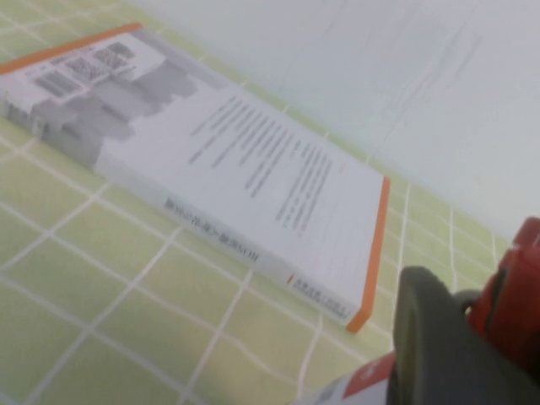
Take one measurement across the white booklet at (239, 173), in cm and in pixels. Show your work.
Actual span ≈ 25.9 cm
Edges: (41, 52), (378, 259)
Span in the image = √((378 - 41)² + (259 - 52)²) = 395 px
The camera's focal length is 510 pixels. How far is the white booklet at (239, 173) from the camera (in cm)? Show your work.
Depth = focal length × actual span / span in the image = 510 × 25.9 / 395 = 33.4 cm
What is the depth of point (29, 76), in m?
0.309
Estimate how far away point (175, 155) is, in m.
0.321
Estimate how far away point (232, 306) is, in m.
0.266
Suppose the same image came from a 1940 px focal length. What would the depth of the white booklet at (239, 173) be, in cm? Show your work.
Depth = focal length × actual span / span in the image = 1940 × 25.9 / 395 = 127.2 cm
